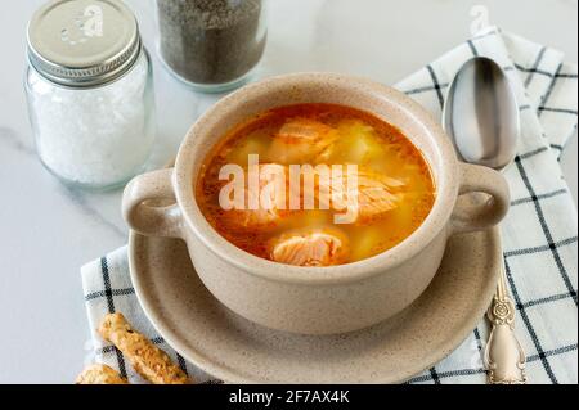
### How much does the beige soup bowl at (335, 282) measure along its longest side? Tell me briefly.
It's about 16.7 cm long.

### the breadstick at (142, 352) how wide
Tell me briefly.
About 1.3 cm.

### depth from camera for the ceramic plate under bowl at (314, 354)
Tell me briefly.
Close to 73.6 cm.

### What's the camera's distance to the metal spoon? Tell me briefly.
84.5 cm or so.

